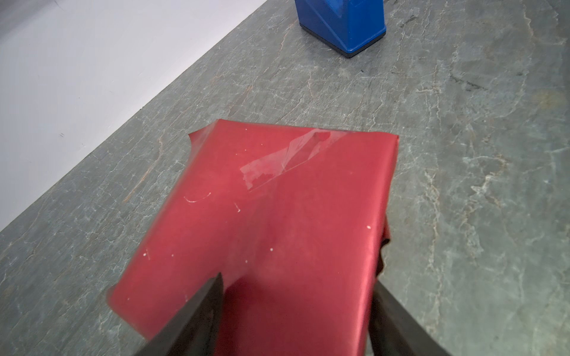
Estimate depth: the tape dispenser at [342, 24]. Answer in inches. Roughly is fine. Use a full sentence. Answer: From the viewpoint of this photo, the tape dispenser at [342, 24] is 10 inches away.
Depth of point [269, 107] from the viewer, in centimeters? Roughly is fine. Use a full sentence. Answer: Point [269, 107] appears at a camera distance of 28 centimeters.
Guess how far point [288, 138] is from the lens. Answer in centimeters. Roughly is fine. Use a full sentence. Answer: The distance between the lens and point [288, 138] is 13 centimeters.
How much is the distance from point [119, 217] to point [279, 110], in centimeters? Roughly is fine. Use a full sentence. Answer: Going straight from point [119, 217] to point [279, 110] covers 25 centimeters.
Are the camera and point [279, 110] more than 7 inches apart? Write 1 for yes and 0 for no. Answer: 1
